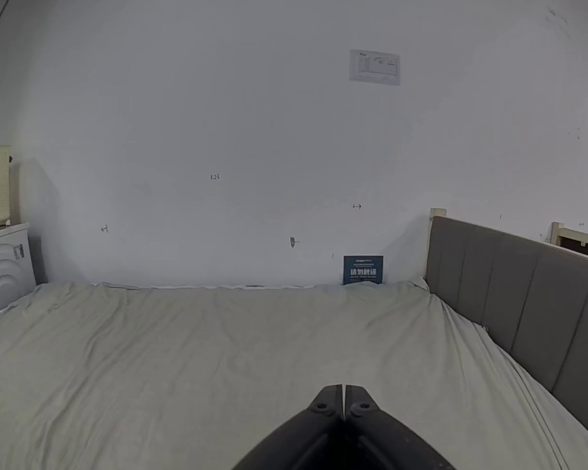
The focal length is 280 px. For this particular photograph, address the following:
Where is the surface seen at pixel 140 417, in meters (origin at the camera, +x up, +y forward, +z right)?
(-0.323, 0.398, -0.312)

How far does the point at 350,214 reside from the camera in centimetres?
114.7

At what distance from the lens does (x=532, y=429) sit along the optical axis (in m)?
0.250

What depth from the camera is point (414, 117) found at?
1.064 m

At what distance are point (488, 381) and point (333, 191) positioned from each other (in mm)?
907

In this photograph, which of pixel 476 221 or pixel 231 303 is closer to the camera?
pixel 231 303

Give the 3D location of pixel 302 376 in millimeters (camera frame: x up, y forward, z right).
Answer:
(-296, 528, 10)

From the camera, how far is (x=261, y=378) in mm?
526

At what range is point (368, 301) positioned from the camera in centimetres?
91.6

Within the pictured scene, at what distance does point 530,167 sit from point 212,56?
1.635 m

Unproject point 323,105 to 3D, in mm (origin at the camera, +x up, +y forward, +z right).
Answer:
(547, 1086, 104)

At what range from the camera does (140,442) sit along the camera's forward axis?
34.1 cm

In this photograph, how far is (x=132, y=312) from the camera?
85.3cm

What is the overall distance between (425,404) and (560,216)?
147.7 centimetres

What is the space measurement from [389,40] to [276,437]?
1406 millimetres

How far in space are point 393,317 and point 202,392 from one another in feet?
1.883

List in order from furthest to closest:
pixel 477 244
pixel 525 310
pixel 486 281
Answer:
pixel 477 244 > pixel 486 281 > pixel 525 310

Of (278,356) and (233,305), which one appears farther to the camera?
(233,305)

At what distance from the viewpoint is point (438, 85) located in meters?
1.029

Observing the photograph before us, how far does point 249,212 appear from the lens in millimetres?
1170

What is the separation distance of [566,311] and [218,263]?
121.8 centimetres

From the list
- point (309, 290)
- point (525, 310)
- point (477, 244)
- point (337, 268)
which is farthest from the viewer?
point (337, 268)

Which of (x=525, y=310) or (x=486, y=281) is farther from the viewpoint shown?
(x=486, y=281)
